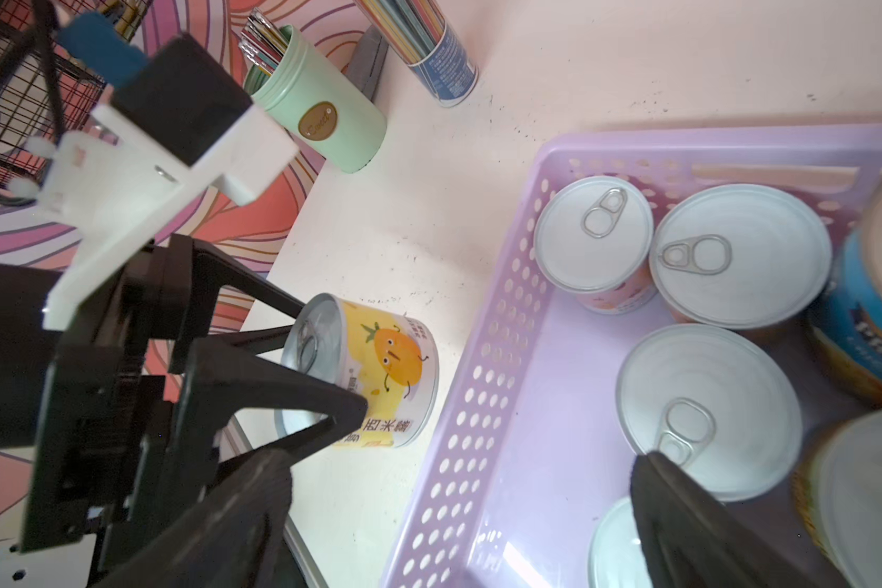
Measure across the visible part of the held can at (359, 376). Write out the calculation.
True span ~ 9.6 cm
Endpoints: (281, 354), (435, 399)
Apparent span = sqrt((435 - 281)**2 + (399 - 354)**2) = 160 px
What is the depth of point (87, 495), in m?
0.113
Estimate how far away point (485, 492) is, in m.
0.272
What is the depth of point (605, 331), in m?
0.270
